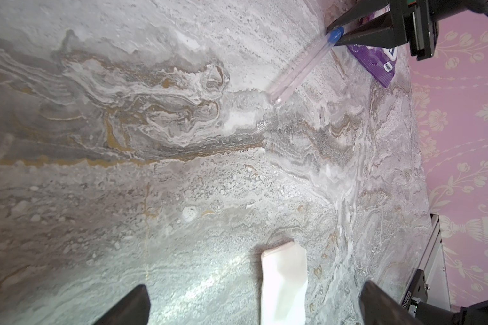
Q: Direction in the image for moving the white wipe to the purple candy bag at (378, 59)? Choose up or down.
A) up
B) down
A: A
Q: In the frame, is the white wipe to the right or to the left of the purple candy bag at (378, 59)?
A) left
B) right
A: A
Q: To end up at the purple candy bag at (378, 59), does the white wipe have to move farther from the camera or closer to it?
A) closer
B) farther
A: B
